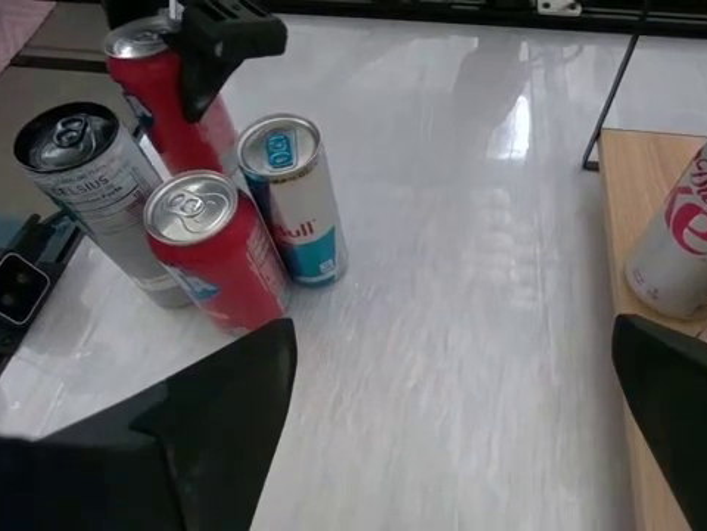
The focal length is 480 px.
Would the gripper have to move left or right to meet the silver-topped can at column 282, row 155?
left
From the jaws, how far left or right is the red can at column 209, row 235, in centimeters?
left 12.1 centimeters
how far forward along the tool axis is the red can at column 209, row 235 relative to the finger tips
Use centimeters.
16.1 centimeters
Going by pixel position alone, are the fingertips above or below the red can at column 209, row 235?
below
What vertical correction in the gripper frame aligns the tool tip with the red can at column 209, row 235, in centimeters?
down 2.3 centimeters
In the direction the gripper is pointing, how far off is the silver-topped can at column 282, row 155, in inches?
7.5 inches
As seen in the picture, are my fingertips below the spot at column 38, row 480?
no
